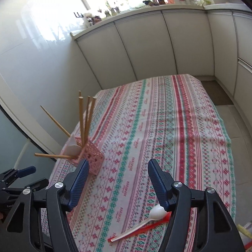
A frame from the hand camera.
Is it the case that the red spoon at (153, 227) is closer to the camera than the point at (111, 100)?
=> Yes
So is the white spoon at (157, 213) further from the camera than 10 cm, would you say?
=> Yes
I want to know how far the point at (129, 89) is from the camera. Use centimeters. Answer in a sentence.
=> Measured from the camera, the point at (129, 89) is 61.6 cm away.
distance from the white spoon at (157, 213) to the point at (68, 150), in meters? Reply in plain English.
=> Straight-line distance, the white spoon at (157, 213) to the point at (68, 150): 0.254 m.
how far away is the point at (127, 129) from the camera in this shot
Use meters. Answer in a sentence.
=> Relative to the camera, the point at (127, 129) sits at a depth of 0.425 m.
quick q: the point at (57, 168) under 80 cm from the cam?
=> Yes
